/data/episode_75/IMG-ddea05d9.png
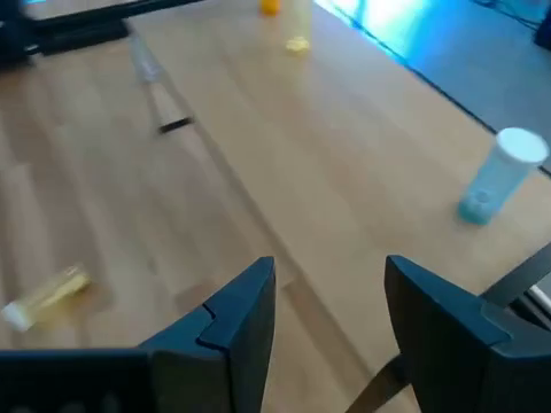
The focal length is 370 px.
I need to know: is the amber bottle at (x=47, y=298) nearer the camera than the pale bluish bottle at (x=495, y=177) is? Nope.
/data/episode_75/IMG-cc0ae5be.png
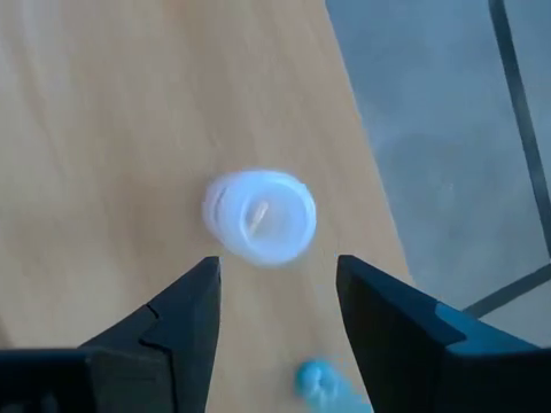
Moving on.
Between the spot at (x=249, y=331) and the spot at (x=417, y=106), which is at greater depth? spot at (x=417, y=106)
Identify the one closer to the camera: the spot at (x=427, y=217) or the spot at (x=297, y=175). spot at (x=297, y=175)
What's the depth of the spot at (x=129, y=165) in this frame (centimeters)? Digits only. 16.1
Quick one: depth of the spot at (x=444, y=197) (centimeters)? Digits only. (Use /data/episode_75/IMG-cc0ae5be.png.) 146.6
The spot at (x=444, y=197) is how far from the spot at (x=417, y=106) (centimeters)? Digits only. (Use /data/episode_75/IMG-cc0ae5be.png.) 36.2
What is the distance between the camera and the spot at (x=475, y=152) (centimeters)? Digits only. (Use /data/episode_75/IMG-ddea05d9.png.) 26.9
